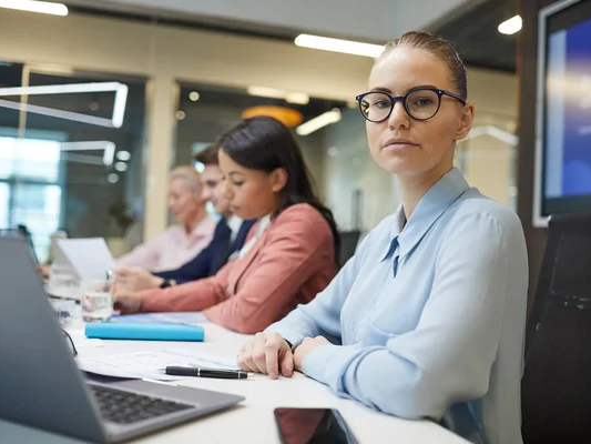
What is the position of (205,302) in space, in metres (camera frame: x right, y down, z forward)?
(-0.31, 0.28, 2.15)

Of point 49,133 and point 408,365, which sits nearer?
point 408,365

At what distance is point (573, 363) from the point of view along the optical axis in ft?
3.83

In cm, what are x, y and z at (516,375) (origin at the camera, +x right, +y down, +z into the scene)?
(34, 24, 95)

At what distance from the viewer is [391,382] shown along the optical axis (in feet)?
2.67

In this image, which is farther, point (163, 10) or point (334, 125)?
point (334, 125)

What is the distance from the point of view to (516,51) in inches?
145

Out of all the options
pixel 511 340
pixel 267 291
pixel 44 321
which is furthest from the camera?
pixel 267 291

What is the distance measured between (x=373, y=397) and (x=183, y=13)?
3.91 meters

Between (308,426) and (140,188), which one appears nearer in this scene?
(308,426)

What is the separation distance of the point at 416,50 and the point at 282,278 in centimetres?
81

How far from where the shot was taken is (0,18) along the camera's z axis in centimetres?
440

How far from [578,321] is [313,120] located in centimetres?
449

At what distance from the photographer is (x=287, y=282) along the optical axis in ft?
5.64

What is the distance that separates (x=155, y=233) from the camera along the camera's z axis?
16.5ft

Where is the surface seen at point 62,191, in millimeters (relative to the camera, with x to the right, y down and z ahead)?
(-1891, -248, 5010)

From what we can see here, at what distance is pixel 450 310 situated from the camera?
2.79ft

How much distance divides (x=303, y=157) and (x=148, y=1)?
8.39ft

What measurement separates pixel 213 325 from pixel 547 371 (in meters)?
0.91

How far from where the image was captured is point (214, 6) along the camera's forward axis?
166 inches

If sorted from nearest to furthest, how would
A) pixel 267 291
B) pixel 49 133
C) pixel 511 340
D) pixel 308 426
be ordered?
1. pixel 308 426
2. pixel 511 340
3. pixel 267 291
4. pixel 49 133

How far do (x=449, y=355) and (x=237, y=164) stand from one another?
4.39 ft

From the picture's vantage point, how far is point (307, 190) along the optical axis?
207 centimetres
